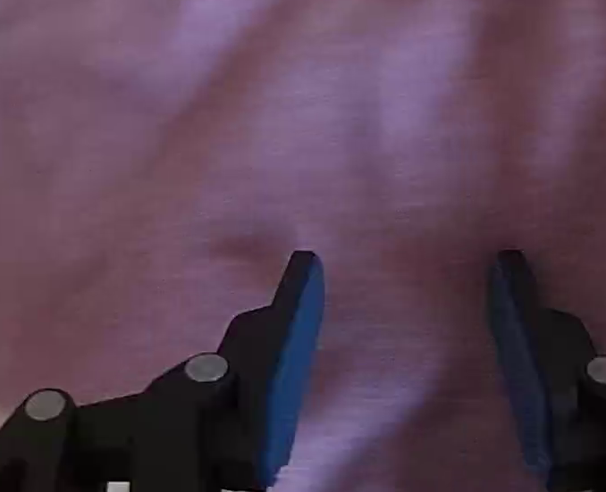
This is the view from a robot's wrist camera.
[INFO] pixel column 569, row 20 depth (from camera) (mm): 112
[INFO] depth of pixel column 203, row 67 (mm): 177
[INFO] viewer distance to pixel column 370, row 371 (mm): 127
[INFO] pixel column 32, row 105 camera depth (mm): 225
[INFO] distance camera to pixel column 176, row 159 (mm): 169
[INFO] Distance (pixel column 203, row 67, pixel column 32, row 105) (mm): 103
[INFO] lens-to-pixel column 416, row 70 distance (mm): 133
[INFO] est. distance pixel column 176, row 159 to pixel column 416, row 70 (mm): 80
